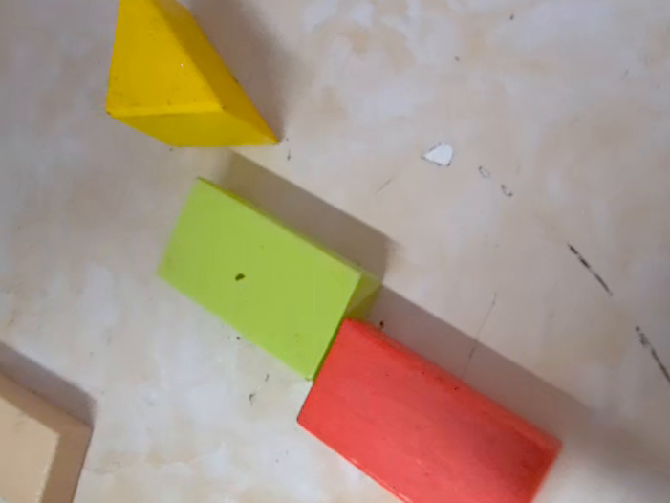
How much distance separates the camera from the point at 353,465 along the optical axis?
17.0 centimetres

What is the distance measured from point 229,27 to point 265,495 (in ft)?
0.438

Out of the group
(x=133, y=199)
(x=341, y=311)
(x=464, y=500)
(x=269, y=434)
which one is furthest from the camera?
(x=133, y=199)

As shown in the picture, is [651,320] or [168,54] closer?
[651,320]

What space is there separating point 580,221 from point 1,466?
19.1 centimetres

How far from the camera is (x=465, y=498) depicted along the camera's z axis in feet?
0.464

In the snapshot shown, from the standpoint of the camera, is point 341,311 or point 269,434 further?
point 269,434

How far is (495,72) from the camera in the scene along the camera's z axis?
0.560ft

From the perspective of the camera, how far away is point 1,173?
24.9 centimetres

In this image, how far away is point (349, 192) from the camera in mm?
183

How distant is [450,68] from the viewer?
17.6 cm

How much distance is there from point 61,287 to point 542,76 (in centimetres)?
16.7

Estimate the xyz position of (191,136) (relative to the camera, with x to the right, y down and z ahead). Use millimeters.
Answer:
(-42, -30, 196)

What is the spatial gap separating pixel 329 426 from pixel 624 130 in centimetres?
9.7

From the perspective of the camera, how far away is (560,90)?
0.163 metres

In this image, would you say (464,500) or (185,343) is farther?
(185,343)

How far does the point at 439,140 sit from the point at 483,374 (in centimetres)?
5.8

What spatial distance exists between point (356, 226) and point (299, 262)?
0.021 meters

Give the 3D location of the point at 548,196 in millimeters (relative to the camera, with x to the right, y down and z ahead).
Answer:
(52, -12, 159)

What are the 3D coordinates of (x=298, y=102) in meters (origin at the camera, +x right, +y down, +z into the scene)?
(-0.010, -0.039, 0.195)

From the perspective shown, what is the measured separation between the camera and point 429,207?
0.172 m

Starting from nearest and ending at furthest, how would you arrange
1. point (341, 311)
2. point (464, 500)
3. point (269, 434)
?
point (464, 500) → point (341, 311) → point (269, 434)

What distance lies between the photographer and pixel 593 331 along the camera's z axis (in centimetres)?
14.9
